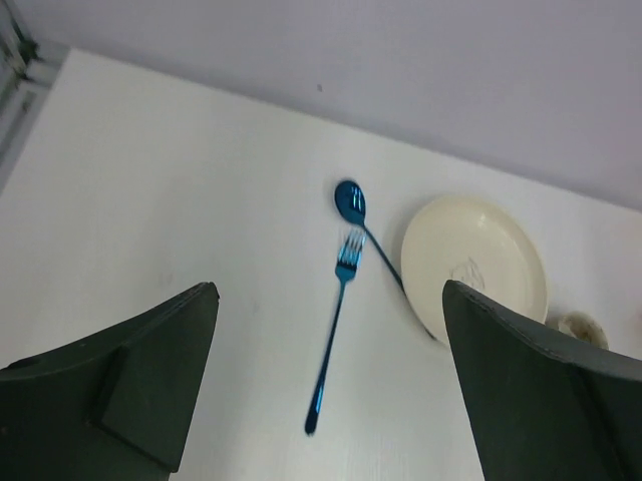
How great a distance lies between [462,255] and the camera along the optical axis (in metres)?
0.49

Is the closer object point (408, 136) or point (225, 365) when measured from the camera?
point (225, 365)

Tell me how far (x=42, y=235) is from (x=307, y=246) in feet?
0.84

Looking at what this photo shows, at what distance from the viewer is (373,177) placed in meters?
0.49

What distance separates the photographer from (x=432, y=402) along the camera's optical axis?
1.351ft

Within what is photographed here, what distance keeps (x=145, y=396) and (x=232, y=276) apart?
31.2 cm

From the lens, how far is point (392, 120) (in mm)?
499

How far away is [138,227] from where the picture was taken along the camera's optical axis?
39.1cm

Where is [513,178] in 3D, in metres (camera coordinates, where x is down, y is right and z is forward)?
(-0.090, 0.270, 0.562)

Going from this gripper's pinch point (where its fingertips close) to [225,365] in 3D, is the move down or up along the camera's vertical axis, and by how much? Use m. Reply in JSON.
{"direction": "down", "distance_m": 0.098}

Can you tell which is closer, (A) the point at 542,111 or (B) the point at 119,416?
(B) the point at 119,416

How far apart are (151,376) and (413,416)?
14.31 inches

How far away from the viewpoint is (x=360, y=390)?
0.40 m

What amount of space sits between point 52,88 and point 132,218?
0.18 m

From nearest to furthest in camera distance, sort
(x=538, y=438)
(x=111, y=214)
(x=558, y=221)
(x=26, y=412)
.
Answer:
1. (x=26, y=412)
2. (x=538, y=438)
3. (x=111, y=214)
4. (x=558, y=221)

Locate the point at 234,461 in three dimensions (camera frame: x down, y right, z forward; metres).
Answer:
(0.195, -0.081, 0.343)

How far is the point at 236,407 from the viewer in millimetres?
359

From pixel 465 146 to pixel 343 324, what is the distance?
29.8 cm

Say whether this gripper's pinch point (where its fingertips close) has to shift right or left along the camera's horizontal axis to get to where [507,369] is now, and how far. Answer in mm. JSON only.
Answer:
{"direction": "right", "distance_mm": 43}

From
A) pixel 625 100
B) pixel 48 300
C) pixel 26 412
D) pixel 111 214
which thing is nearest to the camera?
pixel 26 412

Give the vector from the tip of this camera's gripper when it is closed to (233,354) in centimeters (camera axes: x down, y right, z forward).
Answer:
(8.9, -9.0, 22.5)

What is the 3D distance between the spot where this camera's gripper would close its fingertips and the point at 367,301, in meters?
0.29

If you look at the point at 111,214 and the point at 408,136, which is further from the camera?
the point at 408,136

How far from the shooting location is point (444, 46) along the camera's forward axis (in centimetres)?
38.8

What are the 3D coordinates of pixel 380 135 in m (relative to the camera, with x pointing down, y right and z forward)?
(-0.140, 0.072, 0.521)

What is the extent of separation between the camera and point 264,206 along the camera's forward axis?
43.7 centimetres

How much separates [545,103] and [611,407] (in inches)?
18.46
